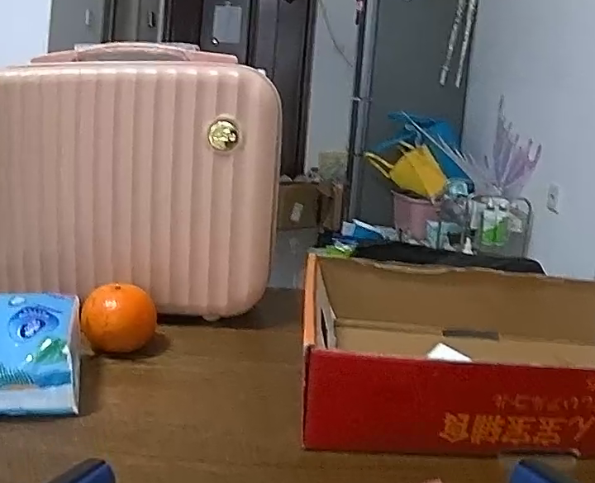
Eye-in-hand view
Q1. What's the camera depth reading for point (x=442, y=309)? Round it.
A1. 0.6 meters

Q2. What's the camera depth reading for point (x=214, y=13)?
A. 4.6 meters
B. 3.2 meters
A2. A

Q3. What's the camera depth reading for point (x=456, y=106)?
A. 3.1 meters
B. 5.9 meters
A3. A

